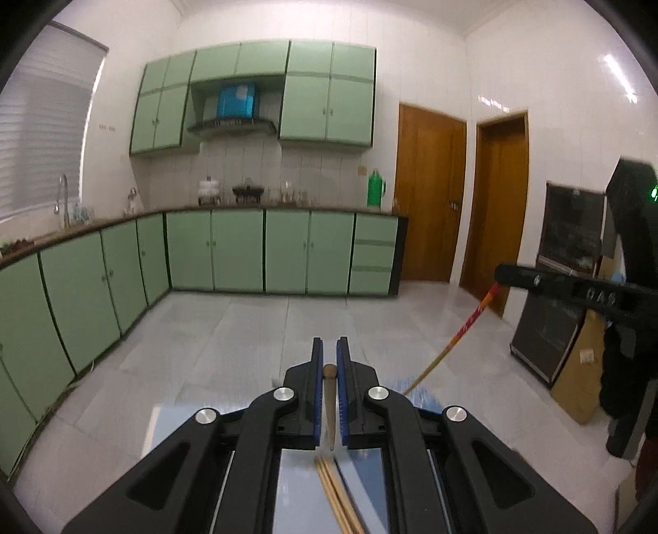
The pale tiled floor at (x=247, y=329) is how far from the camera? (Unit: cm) About 163.6 centimeters
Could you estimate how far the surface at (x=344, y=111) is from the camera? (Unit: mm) About 1768 millimeters
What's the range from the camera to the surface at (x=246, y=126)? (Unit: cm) About 177.6 centimeters
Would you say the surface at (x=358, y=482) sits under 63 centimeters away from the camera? Yes
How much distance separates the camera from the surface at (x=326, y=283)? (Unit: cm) About 217.0 centimeters
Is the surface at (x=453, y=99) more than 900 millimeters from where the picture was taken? Yes
